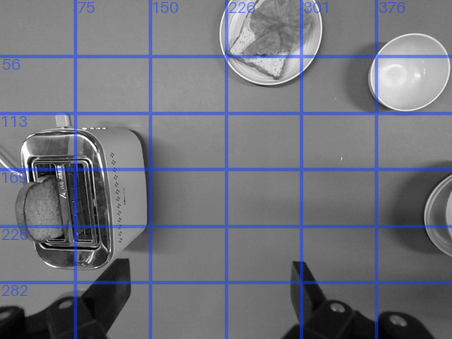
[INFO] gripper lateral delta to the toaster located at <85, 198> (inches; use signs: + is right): -9.8
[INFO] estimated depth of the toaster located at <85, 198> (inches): 19.5
